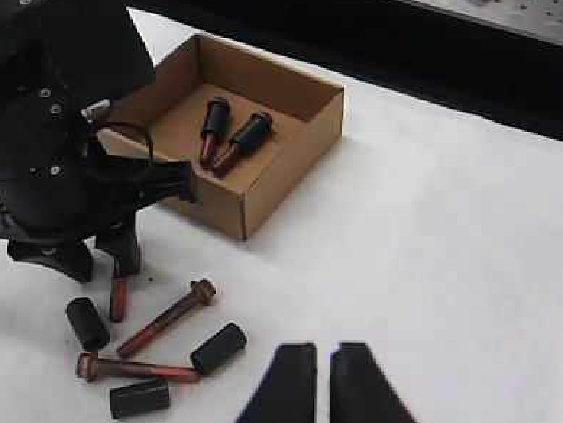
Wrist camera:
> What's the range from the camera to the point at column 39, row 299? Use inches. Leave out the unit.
19.4
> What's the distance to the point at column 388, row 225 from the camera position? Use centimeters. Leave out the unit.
53.0
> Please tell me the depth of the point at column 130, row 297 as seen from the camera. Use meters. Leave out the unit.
0.491
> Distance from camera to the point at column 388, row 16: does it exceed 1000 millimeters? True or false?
false
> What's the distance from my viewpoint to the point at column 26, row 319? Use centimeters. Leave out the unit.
48.1
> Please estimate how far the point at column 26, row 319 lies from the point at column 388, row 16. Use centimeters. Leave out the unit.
41.5
